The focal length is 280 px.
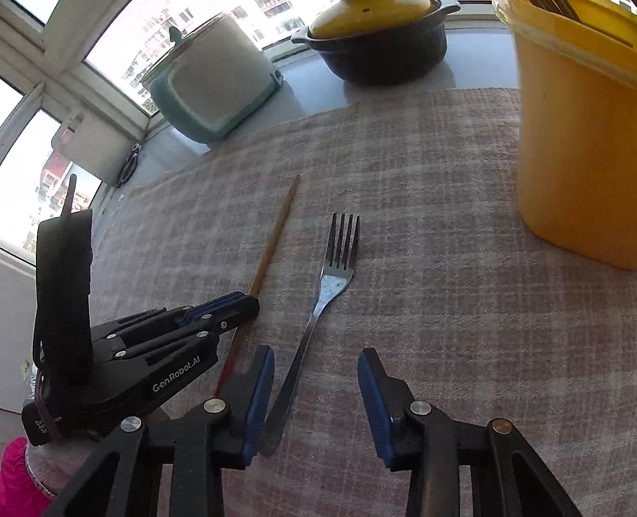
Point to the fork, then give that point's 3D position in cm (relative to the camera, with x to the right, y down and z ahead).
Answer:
(323, 300), at (0.3, 2.8, 19.0)

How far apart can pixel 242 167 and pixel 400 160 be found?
17.8 centimetres

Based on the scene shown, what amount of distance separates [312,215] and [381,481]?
0.199m

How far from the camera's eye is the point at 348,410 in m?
0.153

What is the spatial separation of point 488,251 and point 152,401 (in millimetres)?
204

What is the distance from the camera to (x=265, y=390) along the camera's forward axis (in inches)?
3.62

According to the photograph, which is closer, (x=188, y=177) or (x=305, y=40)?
(x=305, y=40)

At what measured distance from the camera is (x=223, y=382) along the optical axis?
0.654 ft

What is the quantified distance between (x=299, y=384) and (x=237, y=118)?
34.8 centimetres

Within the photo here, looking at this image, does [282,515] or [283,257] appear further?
[283,257]

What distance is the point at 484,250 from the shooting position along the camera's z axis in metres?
0.158

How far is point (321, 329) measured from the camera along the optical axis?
18.4 centimetres

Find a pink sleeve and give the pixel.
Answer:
[5, 488]

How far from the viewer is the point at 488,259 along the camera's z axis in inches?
6.07

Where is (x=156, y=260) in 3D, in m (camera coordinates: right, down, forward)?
(-0.202, -0.001, 0.313)

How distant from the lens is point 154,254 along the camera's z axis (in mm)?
319

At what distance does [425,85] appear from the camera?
0.800 ft

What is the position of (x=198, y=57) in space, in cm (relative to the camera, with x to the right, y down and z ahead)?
(-14.4, -25.3, 26.2)

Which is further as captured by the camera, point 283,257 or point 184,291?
point 184,291
